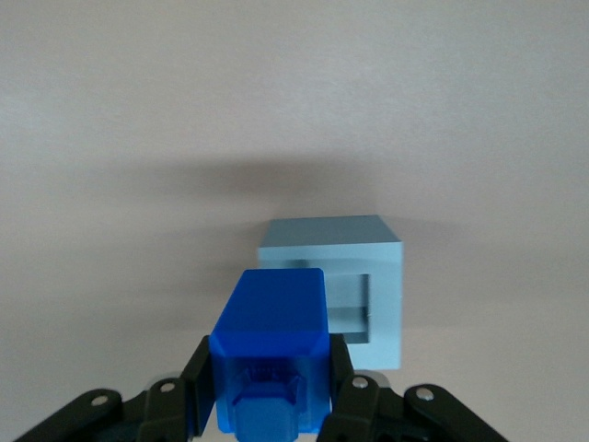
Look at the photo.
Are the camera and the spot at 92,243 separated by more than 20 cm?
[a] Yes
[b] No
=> a
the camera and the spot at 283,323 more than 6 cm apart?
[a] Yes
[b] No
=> a
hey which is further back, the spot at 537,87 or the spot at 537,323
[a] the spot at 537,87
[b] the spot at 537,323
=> b
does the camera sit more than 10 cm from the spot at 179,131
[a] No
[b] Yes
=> b
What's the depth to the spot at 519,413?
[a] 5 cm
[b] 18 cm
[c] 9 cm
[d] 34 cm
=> d
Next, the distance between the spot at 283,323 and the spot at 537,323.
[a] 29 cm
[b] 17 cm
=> a
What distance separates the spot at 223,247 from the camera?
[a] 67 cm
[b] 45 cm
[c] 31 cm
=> c
